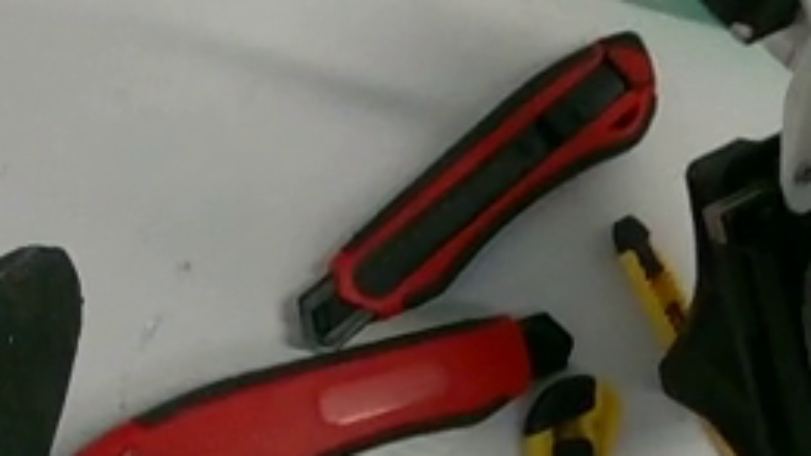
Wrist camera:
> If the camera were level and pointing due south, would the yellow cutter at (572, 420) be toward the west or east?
west
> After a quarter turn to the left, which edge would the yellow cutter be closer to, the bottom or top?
top
